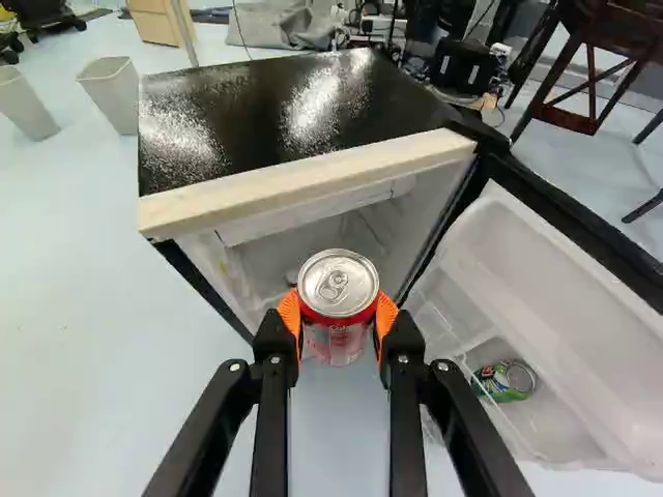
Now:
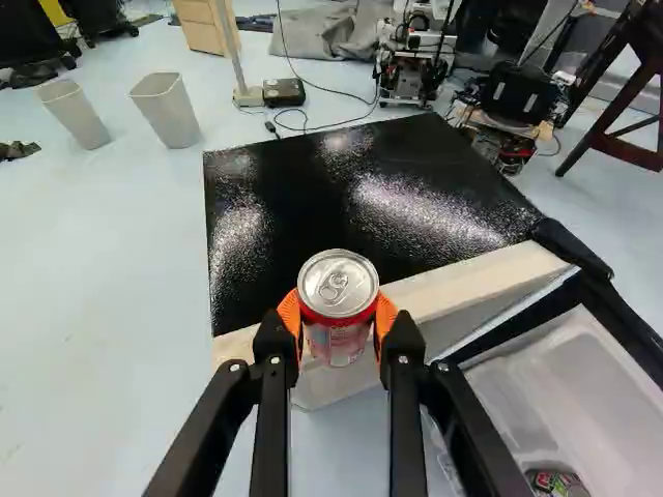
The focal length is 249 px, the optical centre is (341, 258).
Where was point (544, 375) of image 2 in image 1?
[472, 261]
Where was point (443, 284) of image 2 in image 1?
[365, 157]
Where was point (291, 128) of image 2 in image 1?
hidden
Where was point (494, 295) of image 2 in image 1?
[411, 165]
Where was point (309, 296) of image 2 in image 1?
moved
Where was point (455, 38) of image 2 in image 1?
[405, 22]
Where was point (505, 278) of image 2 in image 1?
[420, 151]
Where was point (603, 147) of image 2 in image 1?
[543, 116]
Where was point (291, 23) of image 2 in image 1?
[247, 14]
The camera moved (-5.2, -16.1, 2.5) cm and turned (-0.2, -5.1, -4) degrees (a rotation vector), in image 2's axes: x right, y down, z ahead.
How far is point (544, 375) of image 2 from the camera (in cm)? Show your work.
In image 1: (472, 261)
Lens distortion: small
Corrected for the turn = (472, 261) rotated by (0.2, 5.1, 4) degrees = (501, 271)
Disparity in y = 271 − 375 = -104 px
Pixels from centre = 271 − 258 = 13 px
Depth = (focal length × move down − pixels from centre × move ahead) ÷ disparity = (249 × (-16.1) − 13 × 2.5) ÷ (-104) = (-4008.9 − 32.5) ÷ (-104) = -4041.4 ÷ (-104) = 38.9 cm
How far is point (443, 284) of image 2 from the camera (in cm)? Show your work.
In image 1: (365, 157)
Lens distortion: small
Corrected for the turn = (365, 157) rotated by (0.2, 5.1, 4) degrees = (395, 157)
Disparity in y = 157 − 284 = -127 px
Pixels from centre = 157 − 258 = -101 px
Depth = (focal length × move down − pixels from centre × move ahead) ÷ disparity = (249 × (-16.1) − (-101) × 2.5) ÷ (-127) = (-4008.9 − (-252.5)) ÷ (-127) = -3756.4 ÷ (-127) = 29.6 cm
